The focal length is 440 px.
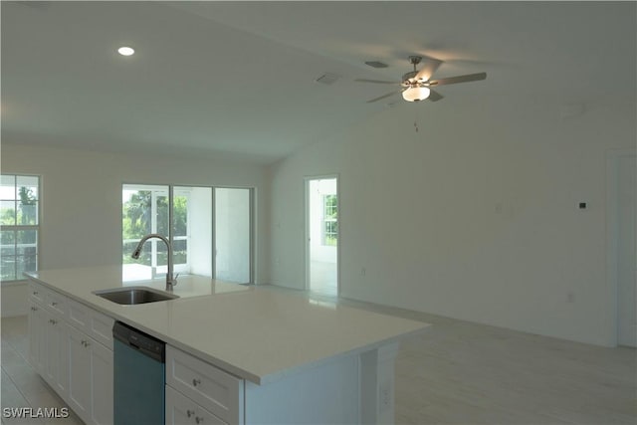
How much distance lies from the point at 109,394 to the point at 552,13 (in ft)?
11.4

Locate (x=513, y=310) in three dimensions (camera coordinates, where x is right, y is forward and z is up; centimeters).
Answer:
(234, 523, -117)

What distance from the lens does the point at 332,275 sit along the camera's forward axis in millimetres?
9609

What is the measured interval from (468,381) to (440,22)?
110 inches

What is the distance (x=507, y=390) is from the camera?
11.1 feet

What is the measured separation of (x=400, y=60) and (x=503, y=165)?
214 centimetres

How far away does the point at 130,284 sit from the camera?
3.09 meters

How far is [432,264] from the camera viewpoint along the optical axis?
6.00 metres

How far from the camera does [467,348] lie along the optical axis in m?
4.45

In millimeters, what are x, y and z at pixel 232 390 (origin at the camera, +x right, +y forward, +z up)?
(-293, 1481, -605)

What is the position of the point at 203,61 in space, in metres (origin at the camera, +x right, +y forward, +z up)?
(-1.11, 4.23, 1.47)

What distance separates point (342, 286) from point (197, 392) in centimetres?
562

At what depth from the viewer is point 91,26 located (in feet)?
11.3

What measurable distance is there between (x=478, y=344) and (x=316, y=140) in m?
4.27

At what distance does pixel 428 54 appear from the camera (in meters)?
3.76

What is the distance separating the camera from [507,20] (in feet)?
9.62

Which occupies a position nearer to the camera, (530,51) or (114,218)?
(530,51)

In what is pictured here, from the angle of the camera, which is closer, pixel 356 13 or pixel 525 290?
pixel 356 13

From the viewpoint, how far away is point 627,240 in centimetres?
460

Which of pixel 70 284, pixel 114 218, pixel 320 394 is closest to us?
pixel 320 394

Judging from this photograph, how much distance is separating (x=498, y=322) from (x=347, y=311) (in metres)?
3.73

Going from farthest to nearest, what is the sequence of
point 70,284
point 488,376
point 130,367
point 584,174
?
point 584,174 > point 488,376 > point 70,284 > point 130,367

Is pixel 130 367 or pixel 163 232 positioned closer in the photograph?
pixel 130 367
